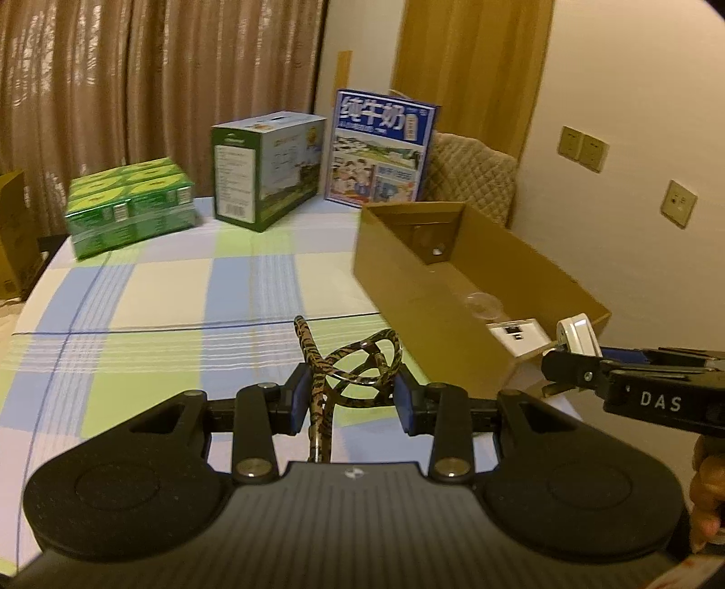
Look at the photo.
The distance from the camera to the blue milk carton at (381, 150) is 28 inches.
In this image, the depth of the checked tablecloth at (181, 295) is roughly 19 inches.
In this image, the depth of the green shrink-wrapped pack at (129, 206) is roughly 20 inches.
The real-world distance between the blue milk carton at (381, 150) and point (185, 528) is approximately 30 inches.
The segment joining the box at (408, 281) and the green-and-white carton at (268, 168) has a length of 14 inches.
Going straight from the checked tablecloth at (181, 295) to the plug at (578, 338) covers 20 inches.
